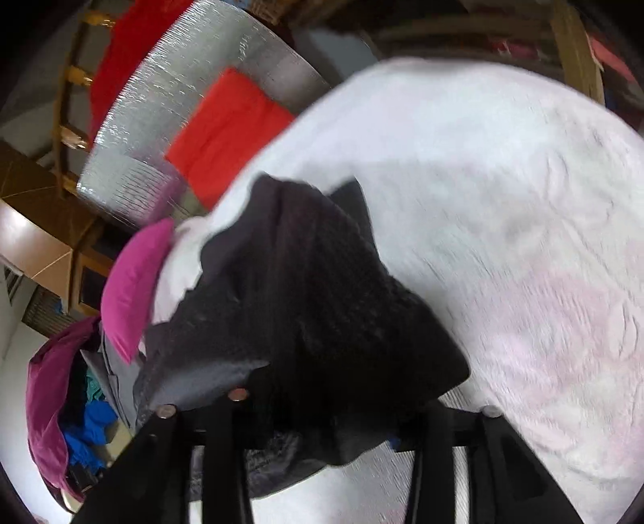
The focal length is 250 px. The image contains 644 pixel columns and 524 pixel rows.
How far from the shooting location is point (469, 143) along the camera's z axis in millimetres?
162

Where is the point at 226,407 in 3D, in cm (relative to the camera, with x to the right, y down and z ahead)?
(-3.5, 4.3, 7.3)

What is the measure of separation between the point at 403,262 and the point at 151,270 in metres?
0.65

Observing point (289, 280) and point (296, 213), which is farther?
point (296, 213)

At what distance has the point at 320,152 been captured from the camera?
32.0 centimetres

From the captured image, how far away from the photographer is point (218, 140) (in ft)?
2.05

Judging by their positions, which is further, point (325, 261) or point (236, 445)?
point (325, 261)

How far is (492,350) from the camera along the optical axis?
0.344 ft

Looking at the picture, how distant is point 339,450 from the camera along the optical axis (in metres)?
0.09

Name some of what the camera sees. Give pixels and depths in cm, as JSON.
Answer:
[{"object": "blanket", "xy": [503, 202], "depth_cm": 12.8}]

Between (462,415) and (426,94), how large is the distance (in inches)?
13.12

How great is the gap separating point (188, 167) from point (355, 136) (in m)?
0.70

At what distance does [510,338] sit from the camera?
10.1cm

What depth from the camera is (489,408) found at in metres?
0.07

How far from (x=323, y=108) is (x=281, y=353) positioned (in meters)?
0.51

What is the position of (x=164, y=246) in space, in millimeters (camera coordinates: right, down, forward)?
(-439, -102, 564)

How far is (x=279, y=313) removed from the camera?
122 mm

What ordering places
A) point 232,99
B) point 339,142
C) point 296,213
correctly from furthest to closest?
point 232,99 → point 339,142 → point 296,213
